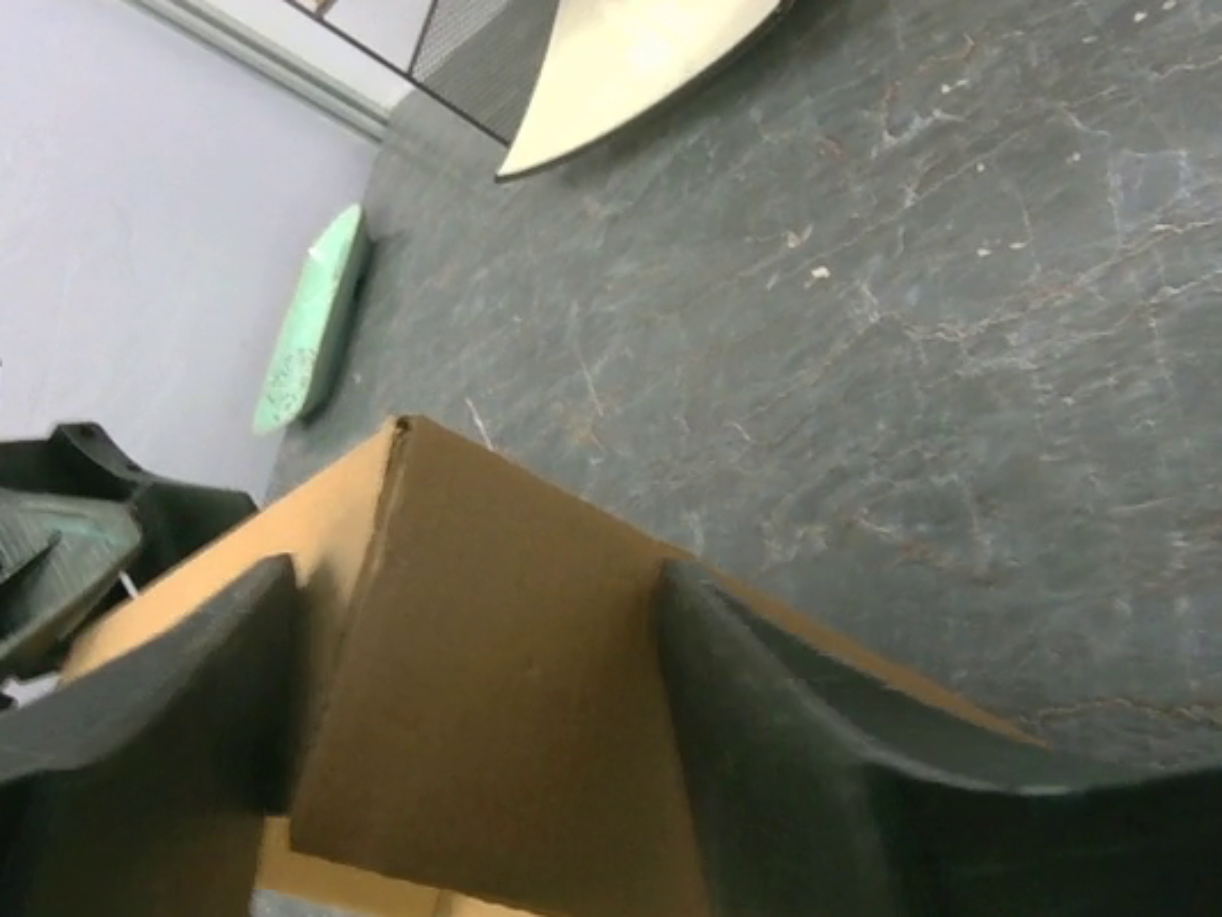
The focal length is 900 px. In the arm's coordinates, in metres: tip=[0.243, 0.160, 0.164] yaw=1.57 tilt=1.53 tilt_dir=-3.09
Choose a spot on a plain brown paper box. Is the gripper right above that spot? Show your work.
Plain brown paper box: at (487, 746)
Spot straight below the gripper: (479, 577)
Offset right in the image: about 0.007 m
Offset up in the image: about -0.031 m
Image right, in the arm's axes = (cos(yaw), sin(yaw)) = (cos(1.57), sin(1.57)) = (0.001, 1.000)
Image up, in the arm's axes = (-sin(yaw), cos(yaw)) = (-1.000, 0.001)
Move = offset right * image right + offset up * image up = 0.007 * (0.001, 1.000) + (-0.031) * (-1.000, 0.001) = (0.031, 0.007) m
Goal = tip + move = (0.243, 0.160) + (0.031, 0.007) = (0.274, 0.167) m
Length of the move = sqrt(0.031^2 + 0.007^2) = 0.032 m
Lined up (within 0.02 m)? 0.032 >= 0.02, so no
